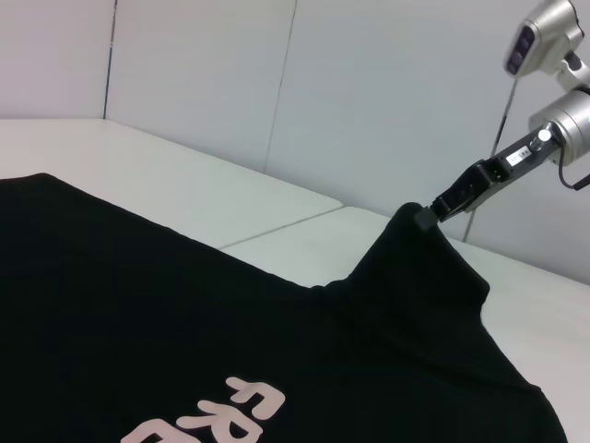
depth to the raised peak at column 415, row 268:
0.52 metres
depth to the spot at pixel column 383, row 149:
0.85 metres
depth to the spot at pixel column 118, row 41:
1.01 metres
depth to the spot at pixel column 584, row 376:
0.50 metres
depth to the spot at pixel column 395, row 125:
0.83 metres
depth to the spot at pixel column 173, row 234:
0.60 metres
